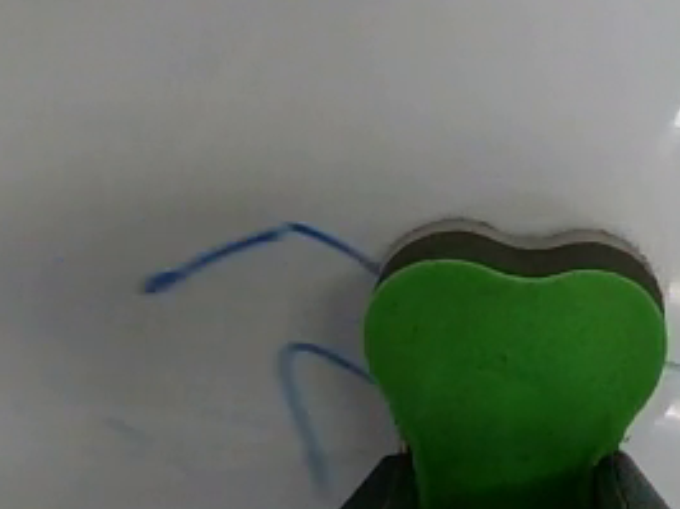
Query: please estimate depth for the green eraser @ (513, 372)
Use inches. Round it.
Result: The distance between the lens and the green eraser @ (513, 372) is 5 inches.
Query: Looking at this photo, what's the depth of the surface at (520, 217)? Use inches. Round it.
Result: Measured from the camera, the surface at (520, 217) is 5 inches away.
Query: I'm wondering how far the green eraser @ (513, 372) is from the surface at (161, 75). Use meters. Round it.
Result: The distance separating the surface at (161, 75) and the green eraser @ (513, 372) is roughly 0.06 meters.
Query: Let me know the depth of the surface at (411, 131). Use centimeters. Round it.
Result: In camera coordinates, the surface at (411, 131) has a depth of 13 centimeters.
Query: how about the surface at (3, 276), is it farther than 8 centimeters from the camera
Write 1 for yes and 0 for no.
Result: 1
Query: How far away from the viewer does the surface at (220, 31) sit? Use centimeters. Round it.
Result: The depth of the surface at (220, 31) is 13 centimeters.
